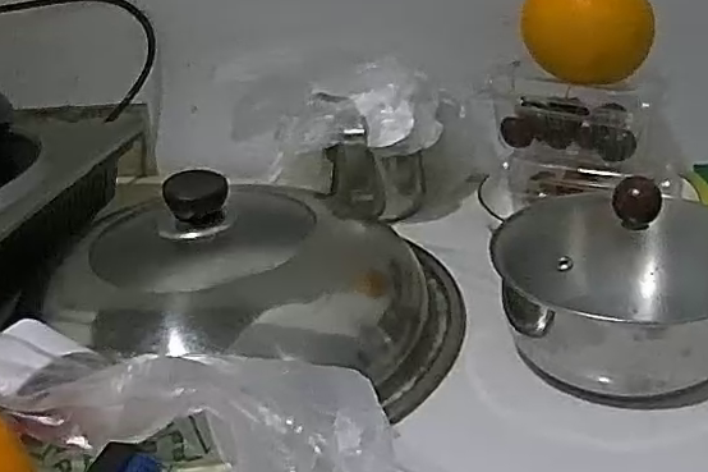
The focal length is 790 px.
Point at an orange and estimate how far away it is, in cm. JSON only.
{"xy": [588, 22], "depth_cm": 51.4}
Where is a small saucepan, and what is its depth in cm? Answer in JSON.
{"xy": [630, 293], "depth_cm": 47.4}
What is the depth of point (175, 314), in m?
0.425
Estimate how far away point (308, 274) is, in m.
0.456
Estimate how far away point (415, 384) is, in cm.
44.5
